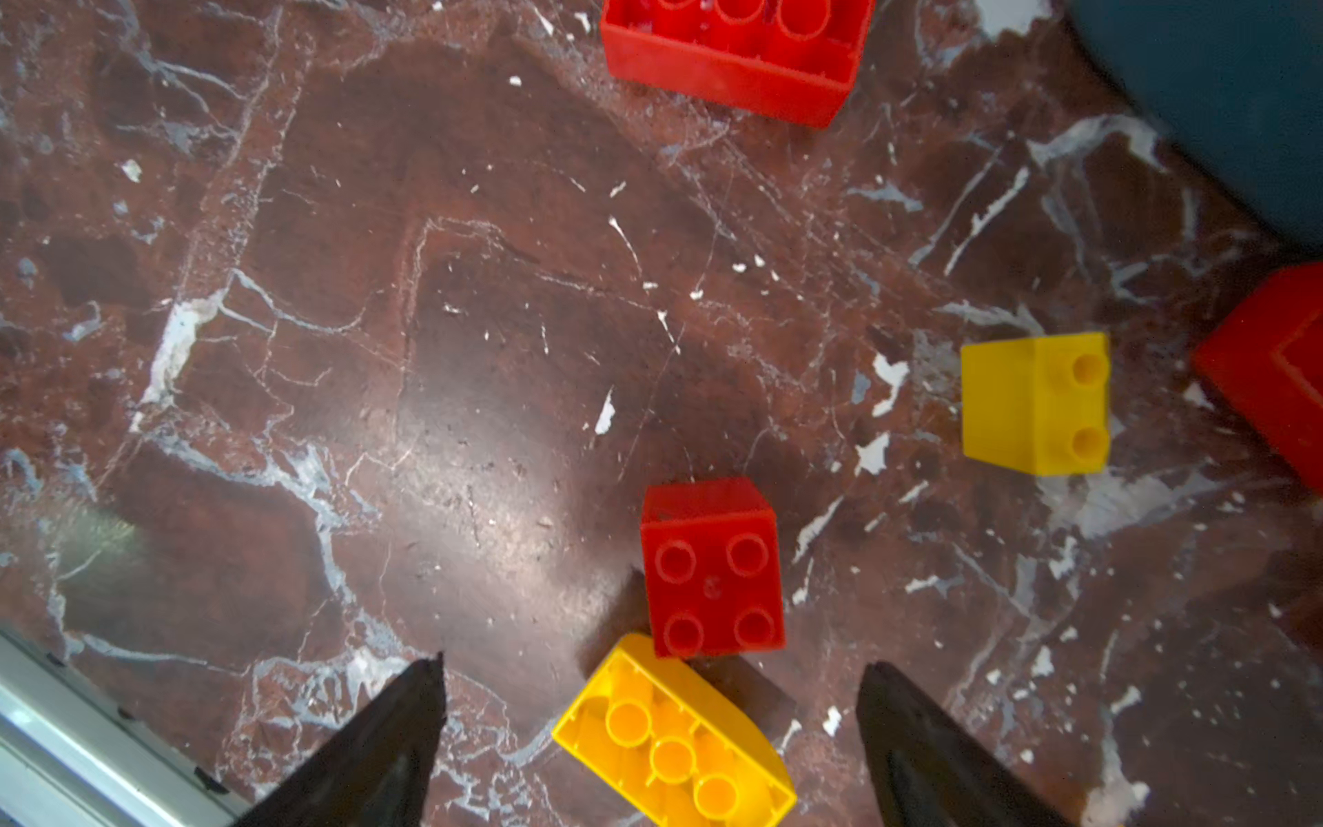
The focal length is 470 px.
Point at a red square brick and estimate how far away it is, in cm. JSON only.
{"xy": [708, 574], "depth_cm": 11.0}
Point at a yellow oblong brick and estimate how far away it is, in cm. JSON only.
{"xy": [672, 745], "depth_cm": 13.3}
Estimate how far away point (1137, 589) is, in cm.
14.3
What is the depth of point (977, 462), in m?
0.14
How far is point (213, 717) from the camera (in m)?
0.16
